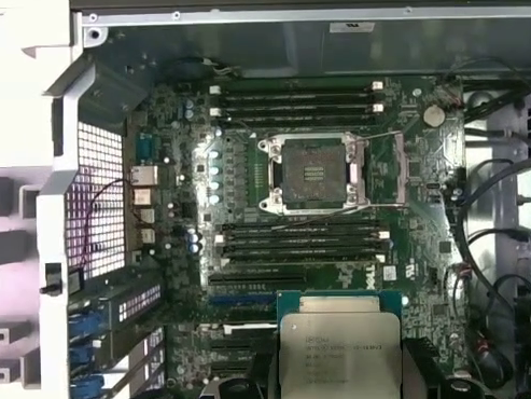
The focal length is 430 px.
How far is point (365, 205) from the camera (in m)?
0.400
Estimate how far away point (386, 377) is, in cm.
14.5
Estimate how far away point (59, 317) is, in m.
0.247
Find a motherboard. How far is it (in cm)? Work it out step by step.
Pixel: (303, 184)
Edge pixels: (139, 240), (448, 226)
Apparent size = √((448 - 139)² + (240 - 226)²) = 309 px
Real size ≈ 28.5 cm
Depth = focal length × real size / apparent size = 430 × 28.5 / 309 = 39.7 cm
